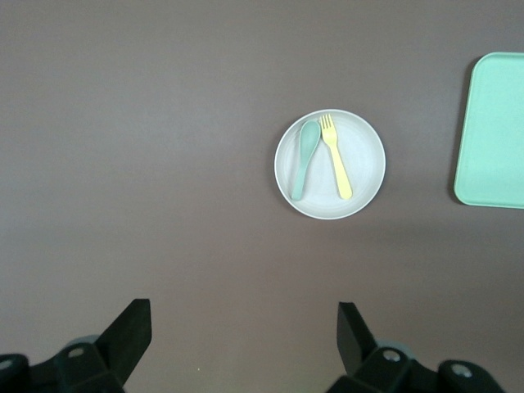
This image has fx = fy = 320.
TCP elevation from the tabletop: 0.46 m.
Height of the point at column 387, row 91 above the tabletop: 0.00 m.
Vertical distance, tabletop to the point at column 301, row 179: 0.02 m.
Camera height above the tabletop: 0.61 m.
